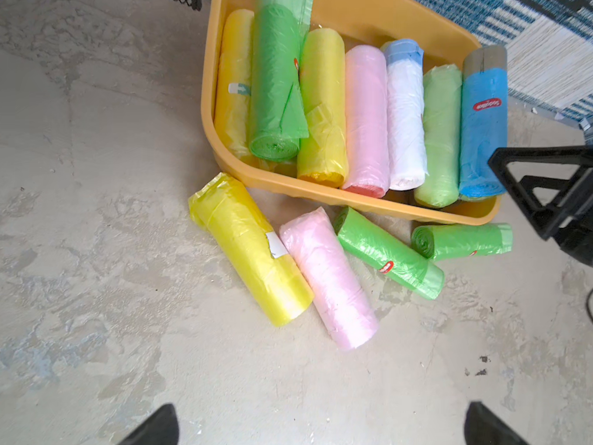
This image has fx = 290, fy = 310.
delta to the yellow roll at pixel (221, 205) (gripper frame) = Left by 3.4 inches, up by 0.2 inches, forward by 7.0 inches
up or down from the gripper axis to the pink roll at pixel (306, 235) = Down
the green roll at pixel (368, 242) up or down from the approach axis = Down
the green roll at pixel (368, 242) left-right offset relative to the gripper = Right by 1.9 inches
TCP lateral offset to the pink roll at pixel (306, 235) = Left by 0.6 inches
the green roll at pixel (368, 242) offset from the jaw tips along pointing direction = 8.5 inches
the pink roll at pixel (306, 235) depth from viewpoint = 11.0 inches
